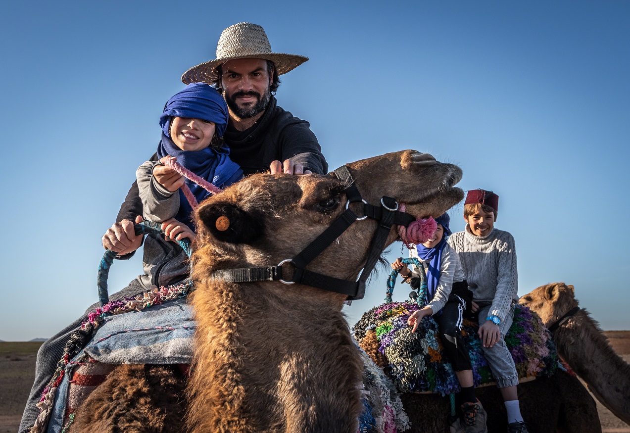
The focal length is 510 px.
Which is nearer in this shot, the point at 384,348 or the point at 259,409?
the point at 259,409

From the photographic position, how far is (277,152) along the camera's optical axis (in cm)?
443

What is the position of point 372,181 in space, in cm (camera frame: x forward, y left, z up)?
(315, -36, 22)

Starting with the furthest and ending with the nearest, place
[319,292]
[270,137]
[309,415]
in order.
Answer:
1. [270,137]
2. [319,292]
3. [309,415]

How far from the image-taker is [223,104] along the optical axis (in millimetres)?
3877

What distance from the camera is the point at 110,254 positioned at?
10.8ft

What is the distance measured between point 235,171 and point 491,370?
3696mm

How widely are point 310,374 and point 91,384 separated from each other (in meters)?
1.25

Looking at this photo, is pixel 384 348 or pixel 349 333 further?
pixel 384 348

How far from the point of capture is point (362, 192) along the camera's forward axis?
3.11 meters

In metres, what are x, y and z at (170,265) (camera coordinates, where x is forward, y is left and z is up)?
(3.43, 0.97, -0.33)

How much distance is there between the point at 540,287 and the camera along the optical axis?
26.0ft

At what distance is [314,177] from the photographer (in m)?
3.03

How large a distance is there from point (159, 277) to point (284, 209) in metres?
1.13

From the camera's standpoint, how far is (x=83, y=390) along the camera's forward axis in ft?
9.21

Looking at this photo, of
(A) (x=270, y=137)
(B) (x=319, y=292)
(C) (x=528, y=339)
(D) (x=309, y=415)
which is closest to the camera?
(D) (x=309, y=415)

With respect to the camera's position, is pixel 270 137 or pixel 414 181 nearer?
pixel 414 181

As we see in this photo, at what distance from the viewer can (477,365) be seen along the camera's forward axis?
5461 mm

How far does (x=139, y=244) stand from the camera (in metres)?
3.30

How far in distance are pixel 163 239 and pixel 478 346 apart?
3763 mm

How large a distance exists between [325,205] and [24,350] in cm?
5863

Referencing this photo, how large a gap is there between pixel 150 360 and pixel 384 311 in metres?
3.34

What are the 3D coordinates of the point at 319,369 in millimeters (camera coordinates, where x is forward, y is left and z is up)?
(2588, -23, -778)
